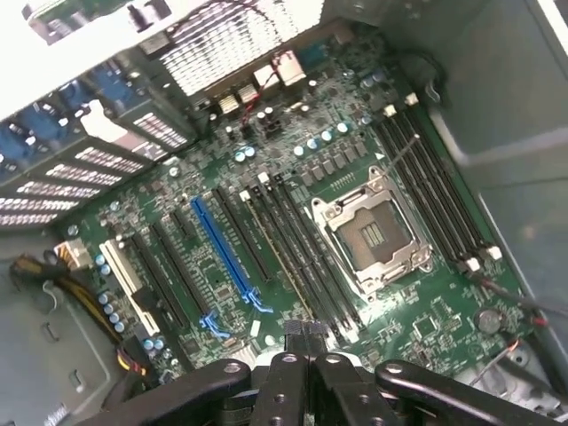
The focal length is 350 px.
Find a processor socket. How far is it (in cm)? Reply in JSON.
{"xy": [371, 231], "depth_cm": 29.8}
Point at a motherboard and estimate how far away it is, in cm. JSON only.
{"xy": [322, 206], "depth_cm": 29.7}
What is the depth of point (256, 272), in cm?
29.9
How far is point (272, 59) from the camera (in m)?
0.268
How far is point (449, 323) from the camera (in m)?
0.302
